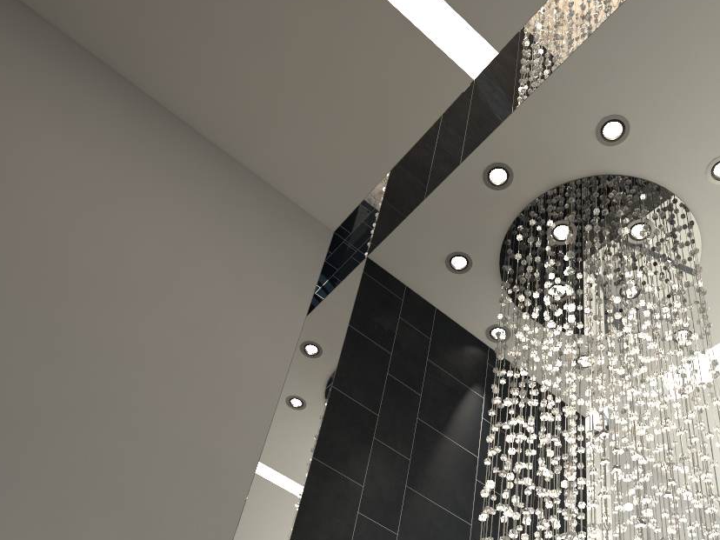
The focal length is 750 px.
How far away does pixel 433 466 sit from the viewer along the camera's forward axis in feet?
15.4

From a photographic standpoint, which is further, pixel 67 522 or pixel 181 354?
pixel 181 354

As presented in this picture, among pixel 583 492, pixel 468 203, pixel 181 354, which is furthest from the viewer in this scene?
pixel 583 492

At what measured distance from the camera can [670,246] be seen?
505cm

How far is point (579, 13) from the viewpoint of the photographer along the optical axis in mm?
4344

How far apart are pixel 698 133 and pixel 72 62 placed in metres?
3.67

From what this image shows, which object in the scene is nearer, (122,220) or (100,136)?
(122,220)

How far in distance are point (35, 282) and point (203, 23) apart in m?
1.88

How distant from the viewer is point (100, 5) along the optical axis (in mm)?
4808

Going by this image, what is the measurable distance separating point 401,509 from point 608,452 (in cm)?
256

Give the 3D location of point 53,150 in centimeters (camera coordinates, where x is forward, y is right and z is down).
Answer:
(433, -166, -62)

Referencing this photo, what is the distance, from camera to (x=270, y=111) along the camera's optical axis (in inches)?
197

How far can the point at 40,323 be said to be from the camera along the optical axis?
11.9 ft

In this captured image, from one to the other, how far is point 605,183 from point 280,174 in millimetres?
2087

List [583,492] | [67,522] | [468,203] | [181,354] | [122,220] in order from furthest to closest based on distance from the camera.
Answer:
[583,492]
[468,203]
[122,220]
[181,354]
[67,522]

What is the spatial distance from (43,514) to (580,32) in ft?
11.9

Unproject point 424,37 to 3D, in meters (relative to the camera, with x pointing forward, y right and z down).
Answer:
(4.57, 0.36, -1.25)

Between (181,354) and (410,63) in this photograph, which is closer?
(181,354)

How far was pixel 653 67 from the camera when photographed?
4.43 meters

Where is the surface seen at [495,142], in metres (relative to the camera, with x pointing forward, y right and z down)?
(4.85, 0.82, -0.75)

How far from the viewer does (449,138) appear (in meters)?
4.90

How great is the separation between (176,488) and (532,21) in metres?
3.09

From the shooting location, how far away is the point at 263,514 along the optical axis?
370 cm
